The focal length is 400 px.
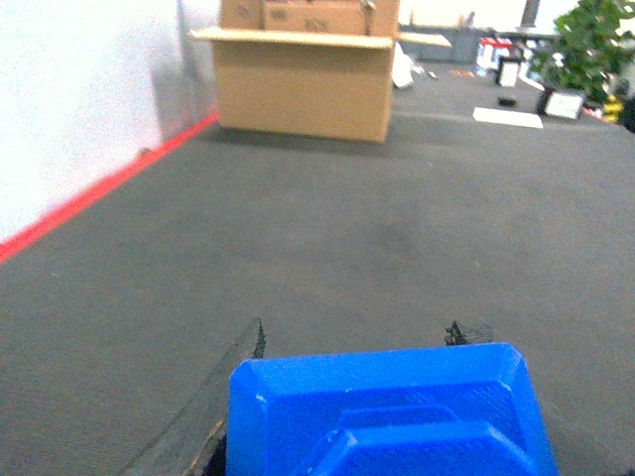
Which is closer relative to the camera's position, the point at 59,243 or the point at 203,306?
the point at 203,306

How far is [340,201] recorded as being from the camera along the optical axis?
2.445 feet

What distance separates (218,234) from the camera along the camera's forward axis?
0.628 meters

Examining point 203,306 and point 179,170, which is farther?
point 179,170

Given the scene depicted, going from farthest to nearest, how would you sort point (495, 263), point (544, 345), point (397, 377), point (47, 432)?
point (495, 263) > point (544, 345) > point (47, 432) > point (397, 377)

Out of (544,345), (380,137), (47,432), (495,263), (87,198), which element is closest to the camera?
(47,432)

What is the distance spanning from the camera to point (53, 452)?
12.74 inches

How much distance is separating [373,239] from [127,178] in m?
0.518

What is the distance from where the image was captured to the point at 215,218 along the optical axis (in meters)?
0.673

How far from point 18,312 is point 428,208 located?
2.046 ft

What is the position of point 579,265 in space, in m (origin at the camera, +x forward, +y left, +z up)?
(0.592, -0.375, -0.026)

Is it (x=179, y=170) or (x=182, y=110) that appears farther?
(x=182, y=110)

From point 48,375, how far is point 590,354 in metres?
0.560

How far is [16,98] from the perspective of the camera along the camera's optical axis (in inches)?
23.66

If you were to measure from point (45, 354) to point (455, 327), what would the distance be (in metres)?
0.451

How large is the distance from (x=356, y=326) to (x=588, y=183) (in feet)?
2.391

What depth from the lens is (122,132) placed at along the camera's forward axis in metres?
0.851

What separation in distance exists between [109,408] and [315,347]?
19.9 centimetres

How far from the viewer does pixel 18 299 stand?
0.480m

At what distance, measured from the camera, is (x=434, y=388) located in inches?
2.41

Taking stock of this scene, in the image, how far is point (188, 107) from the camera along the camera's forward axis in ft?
3.681

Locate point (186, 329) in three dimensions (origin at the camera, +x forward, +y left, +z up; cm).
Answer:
(44.8, 15.7, -9.1)

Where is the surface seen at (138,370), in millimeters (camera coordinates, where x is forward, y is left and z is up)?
(396, 186, -121)
